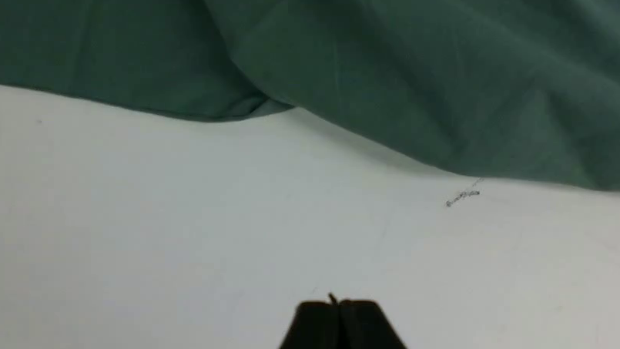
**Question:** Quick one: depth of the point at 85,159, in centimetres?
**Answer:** About 41.4 cm

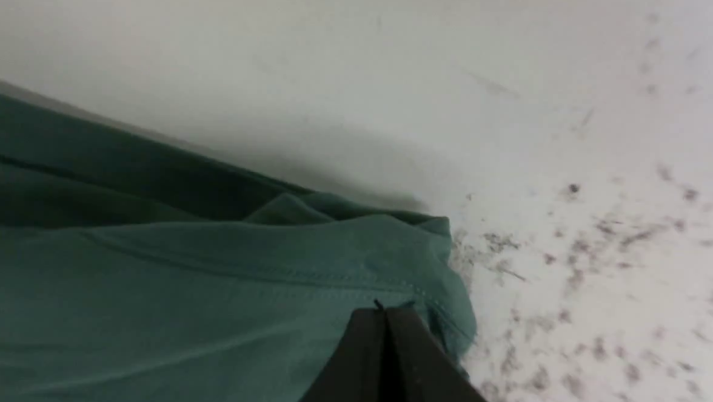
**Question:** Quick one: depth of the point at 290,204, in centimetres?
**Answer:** About 19.0 cm

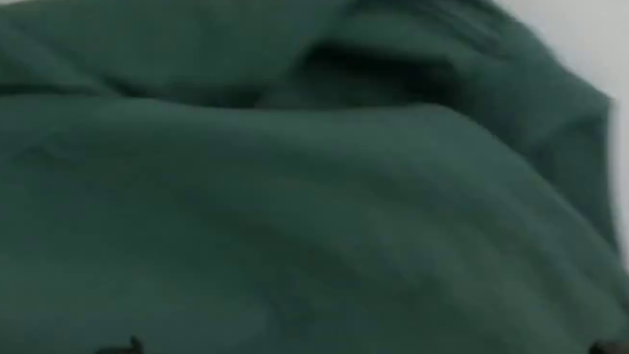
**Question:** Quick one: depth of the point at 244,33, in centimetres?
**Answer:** About 25.6 cm

